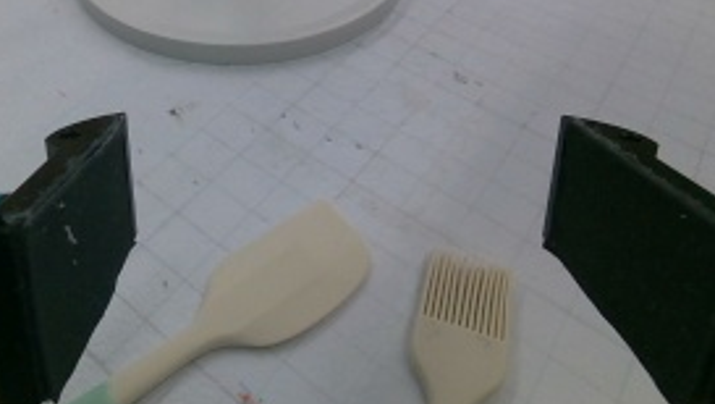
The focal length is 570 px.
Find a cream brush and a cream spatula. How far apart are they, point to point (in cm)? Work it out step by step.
Cream brush: at (464, 310), depth ≈ 19.9 cm
Cream spatula: at (276, 289), depth ≈ 20.9 cm
Difference in the image plane ≈ 6.7 cm
Depth difference = 20.9 - 19.9 = 1.0 cm
Total distance = √(difference in the image plane² + depth difference²) = √(6.7² + 1.0²) = 6.8 cm
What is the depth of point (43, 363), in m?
0.070
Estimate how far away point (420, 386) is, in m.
0.188
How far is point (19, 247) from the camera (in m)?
0.066
